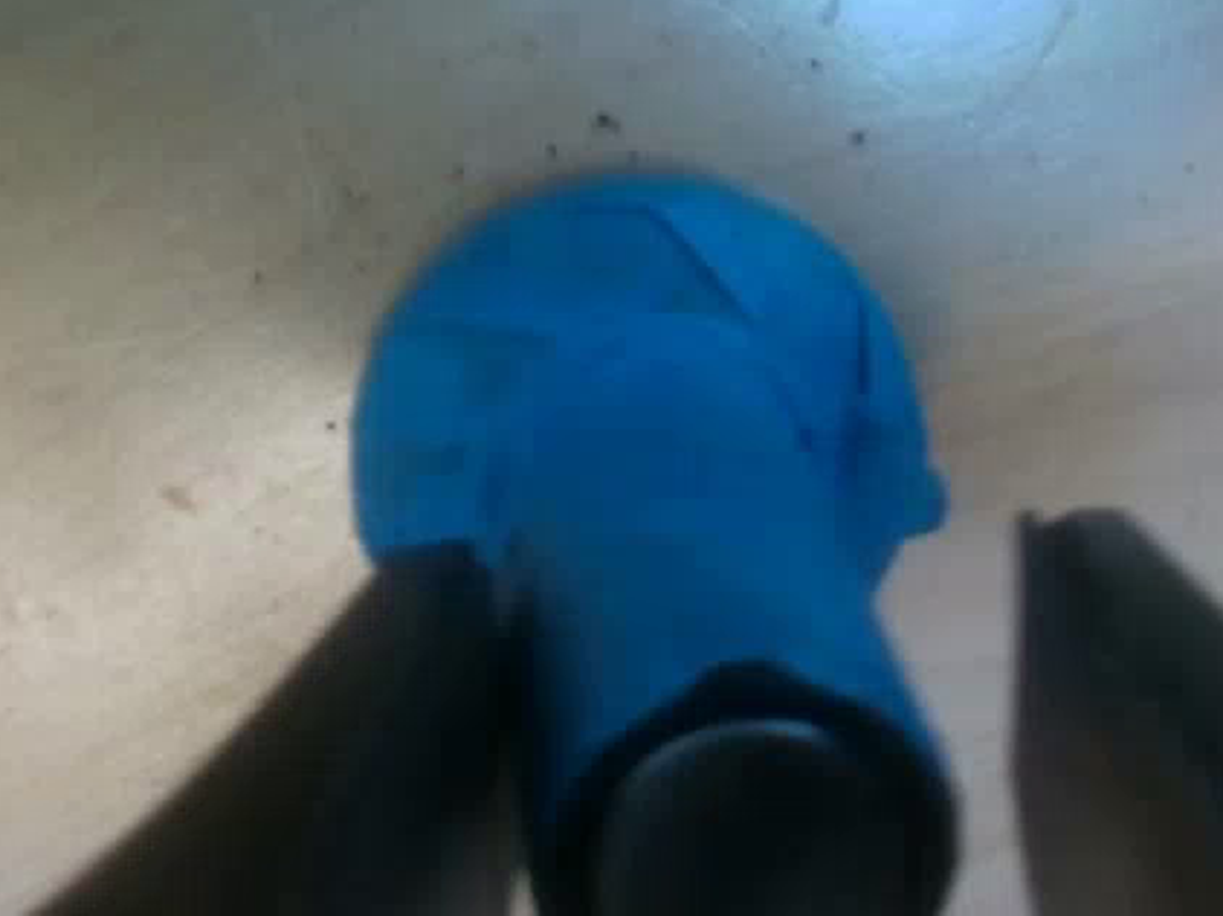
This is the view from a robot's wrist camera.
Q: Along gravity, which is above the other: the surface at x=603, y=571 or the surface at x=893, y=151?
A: The surface at x=603, y=571.
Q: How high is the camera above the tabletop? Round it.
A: 6 in.
